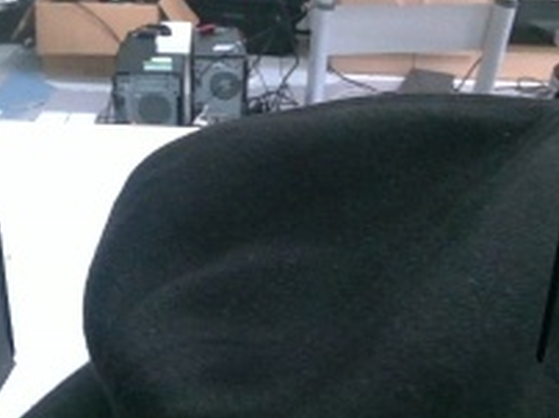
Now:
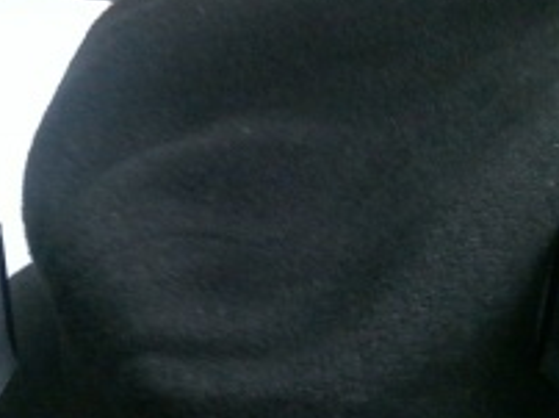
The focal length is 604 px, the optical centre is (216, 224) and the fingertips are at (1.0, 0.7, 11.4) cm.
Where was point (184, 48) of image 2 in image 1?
[201, 197]
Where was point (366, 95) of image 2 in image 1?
[347, 221]
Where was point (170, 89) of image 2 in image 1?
[192, 229]
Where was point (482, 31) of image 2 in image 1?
[437, 165]
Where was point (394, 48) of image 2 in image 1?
[366, 183]
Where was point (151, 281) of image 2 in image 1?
[179, 378]
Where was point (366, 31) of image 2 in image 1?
[343, 172]
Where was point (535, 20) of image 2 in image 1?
[479, 152]
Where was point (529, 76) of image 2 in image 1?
[474, 198]
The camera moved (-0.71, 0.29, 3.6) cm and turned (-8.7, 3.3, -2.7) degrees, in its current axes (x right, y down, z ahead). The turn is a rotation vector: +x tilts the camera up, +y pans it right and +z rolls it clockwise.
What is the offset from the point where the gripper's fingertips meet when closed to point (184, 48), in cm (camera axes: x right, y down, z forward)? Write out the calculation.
Same point in image 1: (201, 197)
Lens distortion: small
Corrected for the turn = (201, 197) rotated by (8.7, -3.3, 2.7) degrees = (169, 102)
Parallax in y = 102 - 48 = 54 px
Pixels from centre = 102 - 224 = -122 px
Depth = (focal length · move down - pixels from centre · move ahead) / parallax = (604 · 0.29 - (-122) · 3.6) / 54 = (175.16 - (-439.2)) / 54 = 614.36 / 54 = 11.4 cm
Right of the camera = (x - centre x) · depth / focal length = (184 - 216) · 11.4 / 604 = -0.6 cm
Down from the camera = (y - centre y) · depth / focal length = (48 - 224) · 11.4 / 604 = -3.3 cm
From the fingertips = (right, down, depth) - fingertips = (-0.6, -3.3, 11.4) - (1.0, 0.7, 11.4) = (-1.6, -4.0, 0.0) cm
If I closed now, would that point be between the fingertips? no
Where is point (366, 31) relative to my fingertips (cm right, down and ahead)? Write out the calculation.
Same point in image 1: (343, 172)
Lens distortion: small
Corrected for the turn = (343, 172) rotated by (8.7, -3.3, 2.7) degrees = (314, 84)
Parallax in y = 84 - 31 = 53 px
Pixels from centre = 84 - 224 = -140 px
Depth = (focal length · move down - pixels from centre · move ahead) / parallax = (604 · 0.29 - (-140) · 3.6) / 53 = (175.16 - (-504)) / 53 = 679.16 / 53 = 12.8 cm
Right of the camera = (x - centre x) · depth / focal length = (366 - 216) · 12.8 / 604 = 3.2 cm
Down from the camera = (y - centre y) · depth / focal length = (31 - 224) · 12.8 / 604 = -4.1 cm
From the fingertips = (right, down, depth) - fingertips = (3.2, -4.1, 12.8) - (1.0, 0.7, 11.4) = (2.2, -4.8, 1.4) cm
If I closed now, would that point be between the fingertips? no
